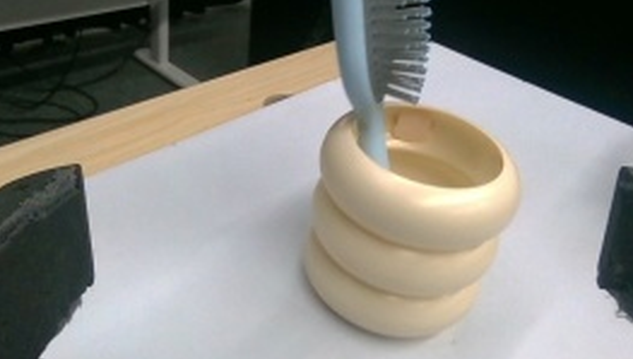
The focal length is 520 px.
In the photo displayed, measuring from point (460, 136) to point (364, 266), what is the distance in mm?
94

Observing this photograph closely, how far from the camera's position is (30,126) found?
1494 millimetres

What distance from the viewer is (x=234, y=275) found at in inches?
12.20

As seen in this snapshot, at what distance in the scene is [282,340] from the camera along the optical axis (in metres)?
0.281

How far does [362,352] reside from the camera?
28.3cm

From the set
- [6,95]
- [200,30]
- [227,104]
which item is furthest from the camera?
[200,30]

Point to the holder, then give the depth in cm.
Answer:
(412,222), 23.9 cm

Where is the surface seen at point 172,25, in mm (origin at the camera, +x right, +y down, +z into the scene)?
(-619, -661, 2186)

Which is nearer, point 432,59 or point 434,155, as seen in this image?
point 434,155

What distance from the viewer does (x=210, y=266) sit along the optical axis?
31.2cm

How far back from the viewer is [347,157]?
0.828ft

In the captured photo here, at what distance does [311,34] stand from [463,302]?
132.0 centimetres

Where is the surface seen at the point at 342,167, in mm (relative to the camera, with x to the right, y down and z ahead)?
(13, -6, 252)

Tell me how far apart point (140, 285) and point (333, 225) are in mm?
115

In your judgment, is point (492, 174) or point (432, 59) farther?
point (432, 59)

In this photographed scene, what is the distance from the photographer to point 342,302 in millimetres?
283

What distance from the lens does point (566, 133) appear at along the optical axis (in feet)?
1.685

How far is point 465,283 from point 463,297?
19mm
